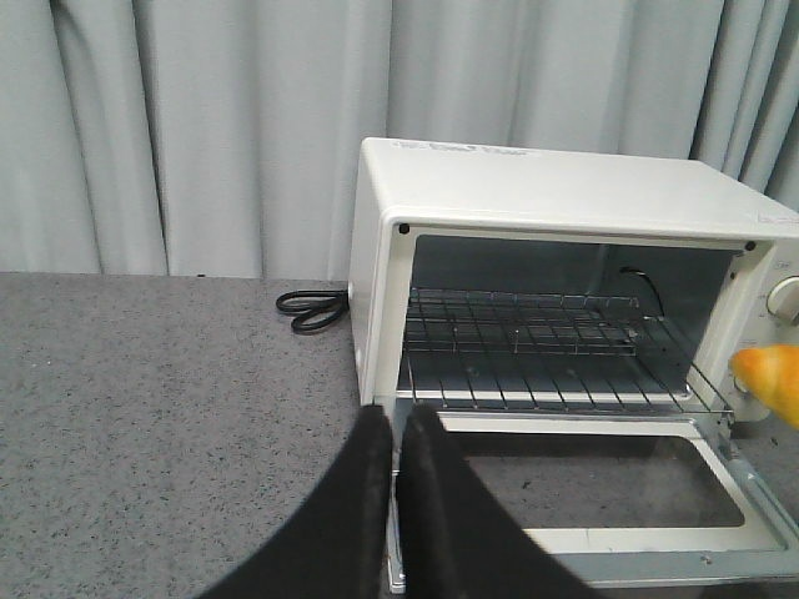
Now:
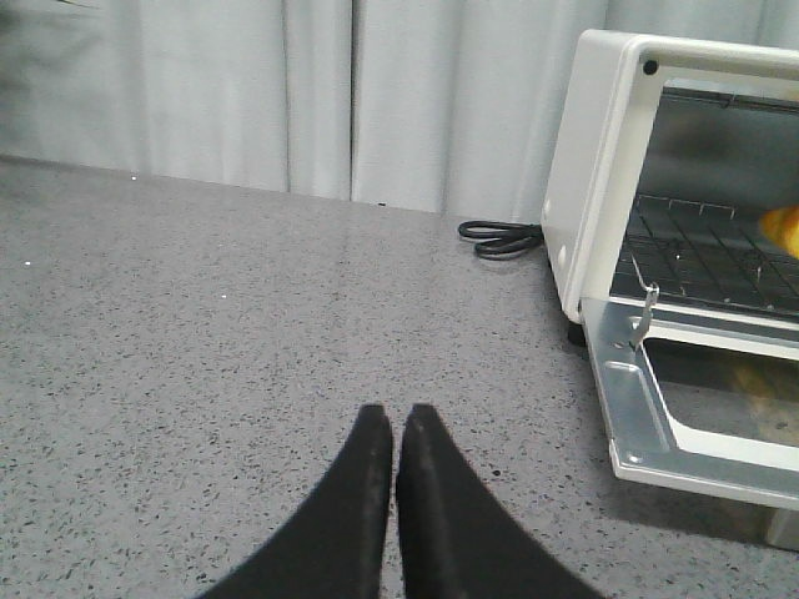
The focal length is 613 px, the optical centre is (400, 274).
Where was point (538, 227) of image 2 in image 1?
[348, 293]
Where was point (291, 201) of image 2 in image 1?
[106, 287]
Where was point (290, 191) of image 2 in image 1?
[103, 272]
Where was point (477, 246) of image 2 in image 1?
[294, 322]
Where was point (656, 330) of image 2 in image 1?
hidden
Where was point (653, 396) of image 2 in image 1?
hidden
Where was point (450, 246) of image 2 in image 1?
[269, 323]
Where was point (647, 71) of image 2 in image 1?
[402, 231]
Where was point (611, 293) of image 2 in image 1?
[397, 390]
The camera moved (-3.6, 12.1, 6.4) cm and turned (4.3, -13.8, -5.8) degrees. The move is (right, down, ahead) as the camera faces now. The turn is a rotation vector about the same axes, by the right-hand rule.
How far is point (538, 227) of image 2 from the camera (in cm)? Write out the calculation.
Match in image 1: (348, 293)
Lens distortion: small
Without the rotation = (348, 293) rotated by (-4.3, 13.8, 5.8) degrees = (492, 342)
Disparity in y = 342 - 227 = 115 px
Pixels from centre = 342 - 274 = 68 px
Depth = (focal length * move down - pixels from centre * move ahead) / disparity = (613 * 12.1 - 68 * 6.4) / 115 = (7417.3 - 435.2) / 115 = 6982.1 / 115 = 60.7 cm
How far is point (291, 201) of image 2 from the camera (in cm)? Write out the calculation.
Match in image 1: (106, 287)
Lens distortion: small
Without the rotation = (106, 287) rotated by (-4.3, 13.8, 5.8) degrees = (269, 310)
Disparity in y = 310 - 201 = 109 px
Pixels from centre = 310 - 274 = 36 px
Depth = (focal length * move down - pixels from centre * move ahead) / disparity = (613 * 12.1 - 36 * 6.4) / 109 = (7417.3 - 230.4) / 109 = 7186.9 / 109 = 65.9 cm
